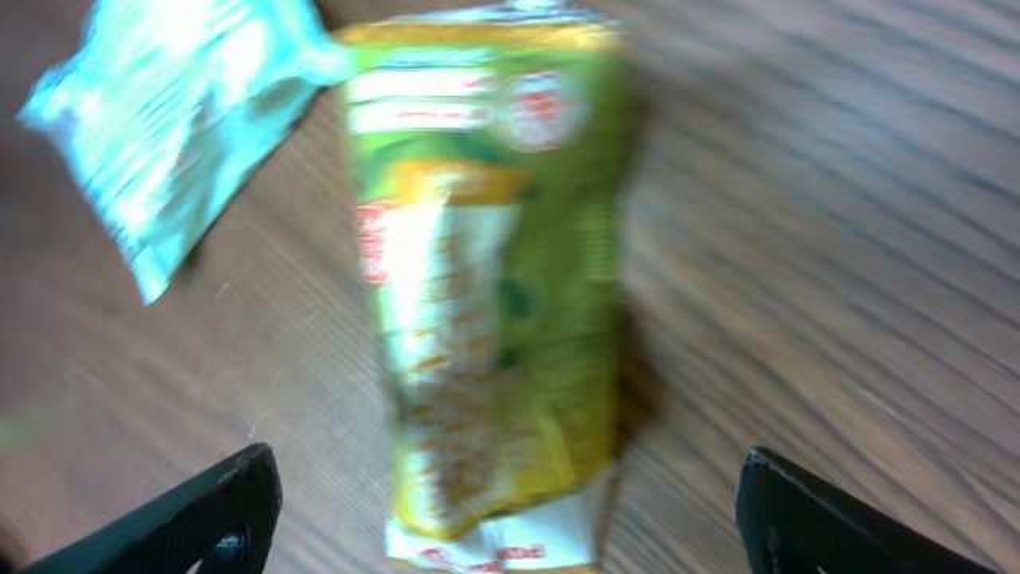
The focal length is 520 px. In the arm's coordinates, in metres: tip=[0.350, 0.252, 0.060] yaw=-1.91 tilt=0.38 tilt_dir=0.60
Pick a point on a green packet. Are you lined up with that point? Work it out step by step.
Green packet: at (486, 102)
Going straight down, the gripper lands at: (543, 408)
Error right in the image: about -0.006 m
Error up in the image: about 0.066 m
Image right, in the arm's axes = (cos(yaw), sin(yaw)) = (cos(-1.91), sin(-1.91)) = (-0.333, -0.943)
Image up, in the arm's axes = (-sin(yaw), cos(yaw)) = (0.943, -0.333)
Move = error right * image right + error up * image up = -0.006 * (-0.333, -0.943) + 0.066 * (0.943, -0.333) = (0.064, -0.016) m
Goal = tip + move = (0.350, 0.252) + (0.064, -0.016) = (0.414, 0.236) m
Distance to move = sqrt(0.064^2 + (-0.016)^2) = 0.066 m
Lined up (within 0.02 m)? 0.066 >= 0.02, so no
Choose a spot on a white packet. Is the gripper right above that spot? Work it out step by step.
White packet: at (171, 104)
Going straight down, the gripper lands at: (543, 408)
Error right in the image: about -0.122 m
Error up in the image: about 0.075 m
Image right, in the arm's axes = (cos(yaw), sin(yaw)) = (cos(-1.91), sin(-1.91)) = (-0.333, -0.943)
Image up, in the arm's axes = (-sin(yaw), cos(yaw)) = (0.943, -0.333)
Move = error right * image right + error up * image up = -0.122 * (-0.333, -0.943) + 0.075 * (0.943, -0.333) = (0.111, 0.090) m
Goal = tip + move = (0.350, 0.252) + (0.111, 0.090) = (0.461, 0.342) m
Distance to move = sqrt(0.111^2 + 0.090^2) = 0.143 m
Lined up (within 0.02 m)? 0.143 >= 0.02, so no
